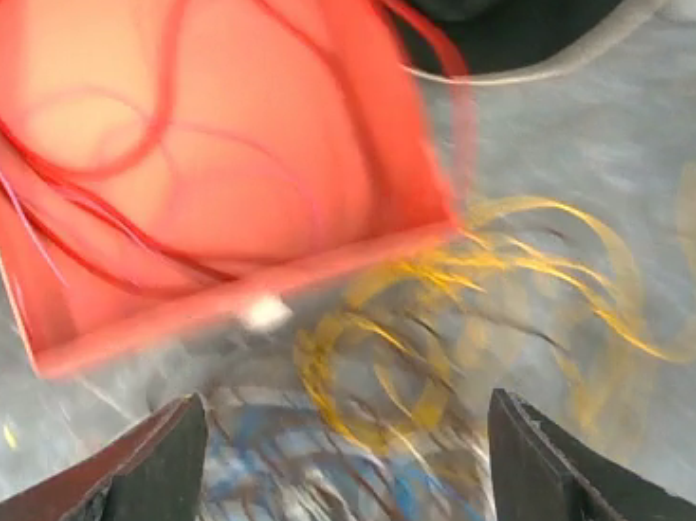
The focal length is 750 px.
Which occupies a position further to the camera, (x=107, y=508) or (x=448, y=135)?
(x=448, y=135)

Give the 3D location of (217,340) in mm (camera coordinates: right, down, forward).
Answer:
(-61, 38, 348)

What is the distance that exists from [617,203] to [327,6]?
0.656 feet

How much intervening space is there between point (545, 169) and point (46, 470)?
0.995 ft

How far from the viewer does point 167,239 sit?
35.2cm

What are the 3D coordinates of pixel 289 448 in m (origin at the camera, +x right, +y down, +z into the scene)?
(-0.027, 0.088, 0.341)

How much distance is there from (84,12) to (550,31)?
224 mm

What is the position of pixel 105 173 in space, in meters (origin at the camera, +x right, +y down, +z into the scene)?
(-0.113, -0.040, 0.350)

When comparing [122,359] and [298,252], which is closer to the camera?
[122,359]

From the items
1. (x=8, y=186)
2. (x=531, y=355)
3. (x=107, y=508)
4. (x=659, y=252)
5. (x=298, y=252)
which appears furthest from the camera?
(x=659, y=252)

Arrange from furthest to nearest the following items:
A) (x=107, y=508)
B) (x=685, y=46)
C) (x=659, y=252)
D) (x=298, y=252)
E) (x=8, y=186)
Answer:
(x=685, y=46), (x=659, y=252), (x=298, y=252), (x=8, y=186), (x=107, y=508)

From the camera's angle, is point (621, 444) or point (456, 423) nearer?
point (456, 423)

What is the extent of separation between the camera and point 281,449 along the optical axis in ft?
1.12

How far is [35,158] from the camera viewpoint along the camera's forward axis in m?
0.34

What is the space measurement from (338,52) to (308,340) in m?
0.15

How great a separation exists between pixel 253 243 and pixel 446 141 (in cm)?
12.5

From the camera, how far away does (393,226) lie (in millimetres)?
383

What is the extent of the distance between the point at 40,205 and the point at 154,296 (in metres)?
0.07

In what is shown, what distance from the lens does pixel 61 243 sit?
0.33m

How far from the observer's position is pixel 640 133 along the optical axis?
45.3 centimetres

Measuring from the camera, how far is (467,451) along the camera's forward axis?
1.206ft

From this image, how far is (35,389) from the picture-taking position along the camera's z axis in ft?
1.05

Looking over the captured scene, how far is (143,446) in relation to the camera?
0.11 m
